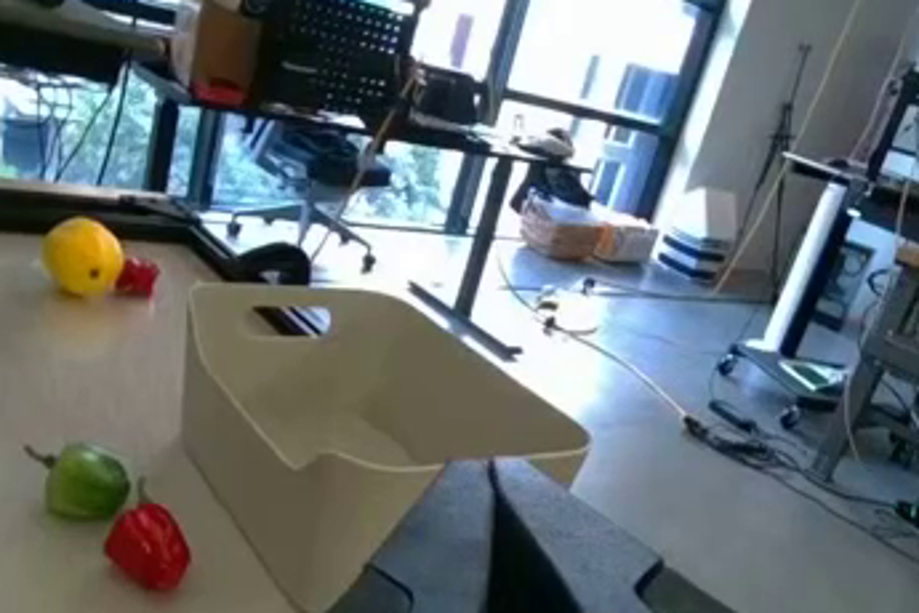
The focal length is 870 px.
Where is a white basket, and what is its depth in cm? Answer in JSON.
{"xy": [334, 414], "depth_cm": 52.9}
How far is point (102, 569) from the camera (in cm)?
35.4
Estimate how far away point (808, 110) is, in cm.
539.9
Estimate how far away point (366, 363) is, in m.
0.530
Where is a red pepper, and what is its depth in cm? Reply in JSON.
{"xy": [145, 542], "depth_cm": 34.4}
